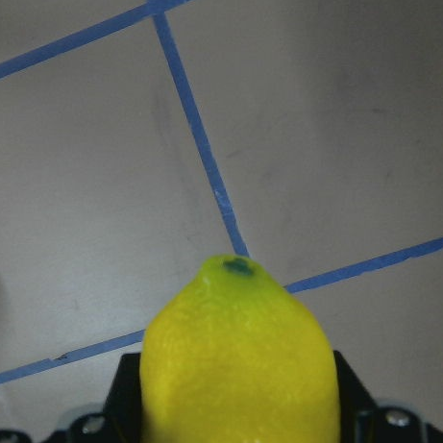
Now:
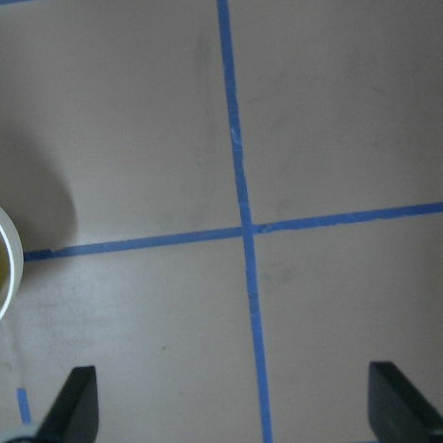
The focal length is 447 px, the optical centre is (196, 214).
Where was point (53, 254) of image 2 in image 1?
[53, 363]
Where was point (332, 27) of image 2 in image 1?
[310, 47]
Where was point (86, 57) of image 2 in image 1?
[32, 147]
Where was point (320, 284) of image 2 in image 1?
[356, 342]
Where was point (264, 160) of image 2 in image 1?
[261, 219]
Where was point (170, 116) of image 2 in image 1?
[142, 192]
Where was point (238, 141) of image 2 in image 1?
[226, 204]
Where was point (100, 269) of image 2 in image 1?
[106, 369]
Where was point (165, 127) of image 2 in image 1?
[139, 205]
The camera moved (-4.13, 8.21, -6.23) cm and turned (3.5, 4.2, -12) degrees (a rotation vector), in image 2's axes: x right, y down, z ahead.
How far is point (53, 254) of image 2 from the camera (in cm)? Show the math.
Match in image 1: (53, 363)
Lens distortion: small
Corrected for the turn = (53, 363) rotated by (-3.5, -4.2, 12) degrees = (-20, 360)
Disparity in y = 360 − 254 = 106 px
Pixels from centre = 360 − 214 = 146 px
Depth = (focal length × move down − pixels from centre × move ahead) / disparity = (447 × 8.21 − 146 × (-6.23)) / 106 = (3669.87 − (-909.58)) / 106 = 4579.45 / 106 = 43.2 cm
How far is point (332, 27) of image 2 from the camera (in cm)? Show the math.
Match in image 1: (310, 47)
Lens distortion: small
Corrected for the turn = (310, 47) rotated by (-3.5, -4.2, 12) degrees = (302, 103)
Disparity in y = 103 − 27 = 76 px
Pixels from centre = 103 − 214 = -111 px
Depth = (focal length × move down − pixels from centre × move ahead) / disparity = (447 × 8.21 − (-111) × (-6.23)) / 76 = (3669.87 − 691.53) / 76 = 2978.34 / 76 = 39.2 cm
